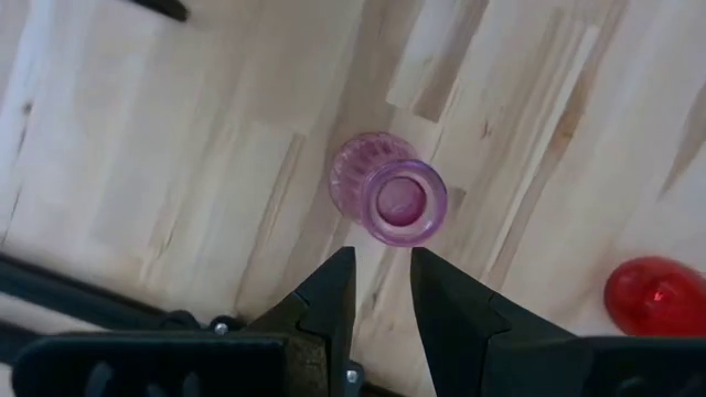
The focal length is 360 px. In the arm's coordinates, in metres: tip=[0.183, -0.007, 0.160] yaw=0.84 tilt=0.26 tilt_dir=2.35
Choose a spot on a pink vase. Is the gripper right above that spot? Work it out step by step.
Pink vase: at (388, 204)
Spot straight below the gripper: (379, 242)
Error right in the image ≈ 0.004 m
Error up in the image ≈ 0.015 m
Image right, in the arm's axes = (cos(yaw), sin(yaw)) = (cos(0.84), sin(0.84)) = (0.667, 0.745)
Image up, in the arm's axes = (-sin(yaw), cos(yaw)) = (-0.745, 0.667)
Move = error right × image right + error up × image up = 0.004 × (0.667, 0.745) + 0.015 × (-0.745, 0.667) = (-0.009, 0.013) m
Target = tip + move = (0.183, -0.007) + (-0.009, 0.013) = (0.174, 0.006) m
Distance to move = √((-0.009)² + 0.013²) = 0.016 m
Lined up (within 0.02 m)? 0.016 < 0.02, so yes
